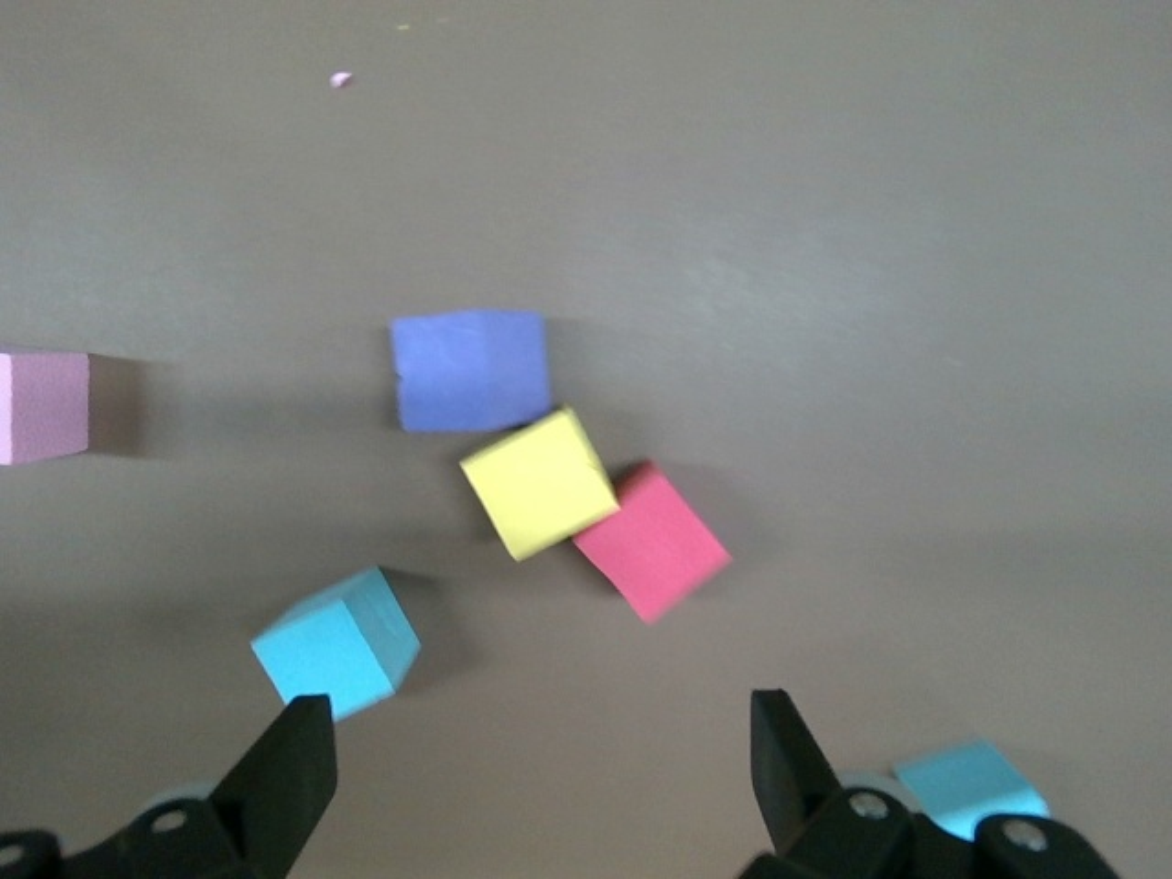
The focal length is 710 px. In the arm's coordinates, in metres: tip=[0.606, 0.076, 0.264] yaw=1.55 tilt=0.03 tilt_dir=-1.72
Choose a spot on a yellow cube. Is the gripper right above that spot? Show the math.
Yellow cube: at (539, 480)
Going straight down, the gripper lands at: (576, 510)
Offset right in the image ≈ -0.019 m
Offset up in the image ≈ 0.016 m
Image right, in the arm's axes = (cos(yaw), sin(yaw)) = (cos(1.55), sin(1.55)) = (0.021, 1.000)
Image up, in the arm's axes = (-sin(yaw), cos(yaw)) = (-1.000, 0.021)
Move = offset right * image right + offset up * image up = -0.019 * (0.021, 1.000) + 0.016 * (-1.000, 0.021) = (-0.016, -0.019) m
Goal = tip + move = (0.606, 0.076) + (-0.016, -0.019) = (0.590, 0.057) m
Distance to move = sqrt((-0.016)^2 + (-0.019)^2) = 0.025 m
Lined up (within 0.02 m)? 0.025 >= 0.02, so no
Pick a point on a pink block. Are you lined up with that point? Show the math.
Pink block: at (652, 548)
Going straight down, the gripper lands at: (576, 510)
Offset right in the image ≈ 0.040 m
Offset up in the image ≈ -0.023 m
Image right, in the arm's axes = (cos(yaw), sin(yaw)) = (cos(1.55), sin(1.55)) = (0.021, 1.000)
Image up, in the arm's axes = (-sin(yaw), cos(yaw)) = (-1.000, 0.021)
Move = offset right * image right + offset up * image up = 0.040 * (0.021, 1.000) + (-0.023) * (-1.000, 0.021) = (0.024, 0.040) m
Goal = tip + move = (0.606, 0.076) + (0.024, 0.040) = (0.630, 0.116) m
Distance to move = sqrt(0.024^2 + 0.040^2) = 0.047 m
Lined up (within 0.02 m)? 0.047 >= 0.02, so no
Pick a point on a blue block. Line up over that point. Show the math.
Blue block: at (343, 645)
Going straight down, the gripper lands at: (576, 510)
Offset right in the image ≈ -0.127 m
Offset up in the image ≈ -0.073 m
Image right, in the arm's axes = (cos(yaw), sin(yaw)) = (cos(1.55), sin(1.55)) = (0.021, 1.000)
Image up, in the arm's axes = (-sin(yaw), cos(yaw)) = (-1.000, 0.021)
Move = offset right * image right + offset up * image up = -0.127 * (0.021, 1.000) + (-0.073) * (-1.000, 0.021) = (0.070, -0.129) m
Goal = tip + move = (0.606, 0.076) + (0.070, -0.129) = (0.676, -0.053) m
Distance to move = sqrt(0.070^2 + (-0.129)^2) = 0.147 m
Lined up before the move (within 0.02 m)? 0.147 >= 0.02, so no
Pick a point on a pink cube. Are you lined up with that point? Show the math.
Pink cube: at (43, 383)
Going straight down, the gripper lands at: (576, 510)
Offset right in the image ≈ -0.294 m
Offset up in the image ≈ 0.071 m
Image right, in the arm's axes = (cos(yaw), sin(yaw)) = (cos(1.55), sin(1.55)) = (0.021, 1.000)
Image up, in the arm's axes = (-sin(yaw), cos(yaw)) = (-1.000, 0.021)
Move = offset right * image right + offset up * image up = -0.294 * (0.021, 1.000) + 0.071 * (-1.000, 0.021) = (-0.077, -0.293) m
Goal = tip + move = (0.606, 0.076) + (-0.077, -0.293) = (0.529, -0.217) m
Distance to move = sqrt((-0.077)^2 + (-0.293)^2) = 0.303 m
Lined up (within 0.02 m)? 0.303 >= 0.02, so no
